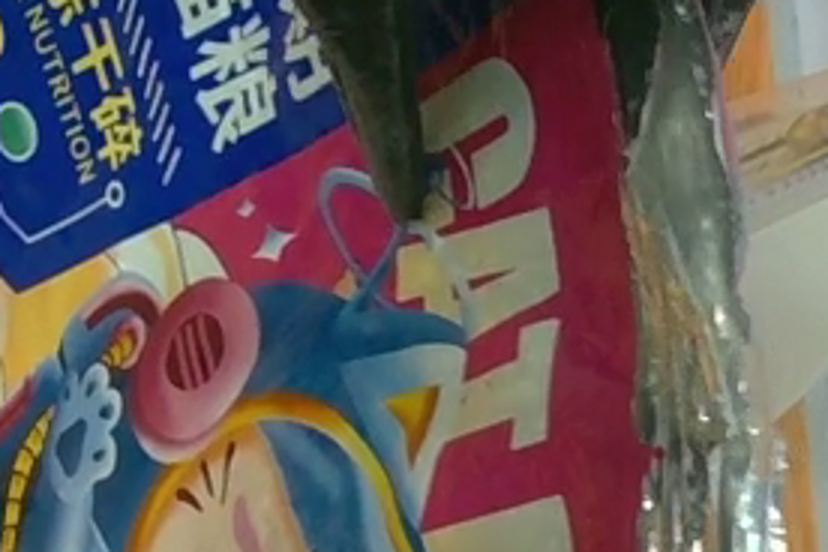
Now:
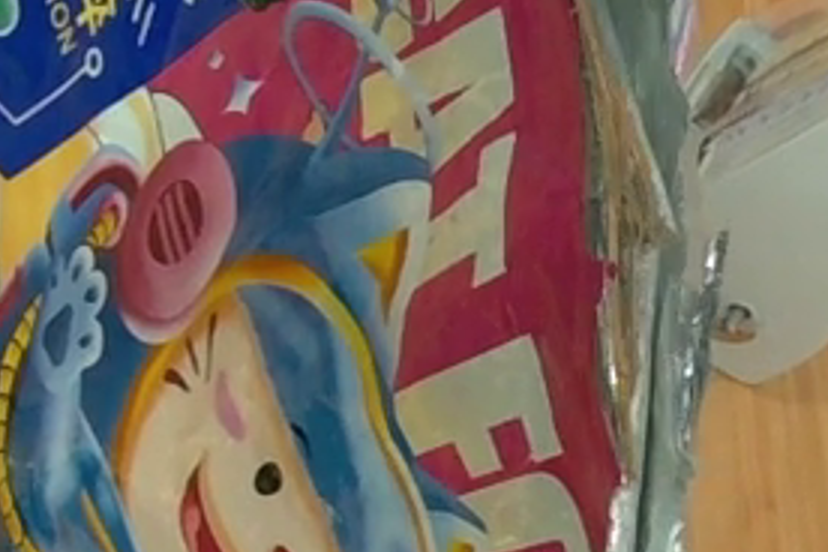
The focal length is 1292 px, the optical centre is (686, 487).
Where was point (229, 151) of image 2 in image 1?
[255, 293]
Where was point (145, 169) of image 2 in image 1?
[165, 299]
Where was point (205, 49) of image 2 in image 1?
[234, 197]
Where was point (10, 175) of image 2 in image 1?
[20, 289]
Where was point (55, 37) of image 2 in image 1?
[74, 167]
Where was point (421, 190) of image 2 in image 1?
[455, 354]
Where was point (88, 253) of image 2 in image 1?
[103, 371]
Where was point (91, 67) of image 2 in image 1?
[112, 198]
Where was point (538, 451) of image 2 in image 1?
out of view
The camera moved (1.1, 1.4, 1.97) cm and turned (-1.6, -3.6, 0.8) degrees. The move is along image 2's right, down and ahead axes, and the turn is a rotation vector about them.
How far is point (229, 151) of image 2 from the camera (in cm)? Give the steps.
Match in image 1: (255, 293)
Lens distortion: small
Without the rotation = (255, 293) rotated by (1.6, 3.6, -0.8) degrees = (339, 265)
Shift in y = 265 - 151 = 114 px
Pixels from centre = 265 - 487 = -222 px
Depth = (focal length · move down - pixels from centre · move ahead) / shift = (1292 · 1.4 - (-222) · 1.97) / 114 = (1808.8 - (-437.34)) / 114 = 2246.14 / 114 = 19.7 cm
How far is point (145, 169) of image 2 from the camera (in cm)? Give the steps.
Match in image 1: (165, 299)
Lens distortion: small
Without the rotation = (165, 299) rotated by (1.6, 3.6, -0.8) degrees = (252, 273)
Shift in x = 252 - 145 = 107 px
Pixels from centre = 252 - 686 = -434 px
Depth = (focal length · move right - pixels from centre · move ahead) / shift = (1292 · 1.1 - (-434) · 1.97) / 107 = (1421.2 - (-854.98)) / 107 = 2276.18 / 107 = 21.3 cm
